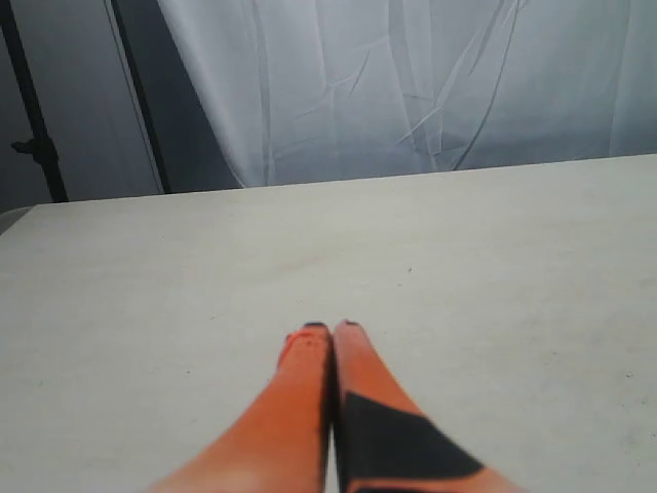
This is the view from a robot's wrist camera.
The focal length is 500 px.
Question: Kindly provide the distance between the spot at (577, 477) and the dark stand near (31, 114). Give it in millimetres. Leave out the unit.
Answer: 795

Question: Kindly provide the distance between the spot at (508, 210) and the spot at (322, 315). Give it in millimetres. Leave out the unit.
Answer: 270

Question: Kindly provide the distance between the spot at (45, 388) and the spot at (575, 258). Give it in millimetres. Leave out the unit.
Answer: 471

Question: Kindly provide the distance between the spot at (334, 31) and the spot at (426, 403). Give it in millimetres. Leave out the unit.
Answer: 536

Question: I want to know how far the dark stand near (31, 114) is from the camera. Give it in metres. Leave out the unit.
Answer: 0.75

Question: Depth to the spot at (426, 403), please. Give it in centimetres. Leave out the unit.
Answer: 35

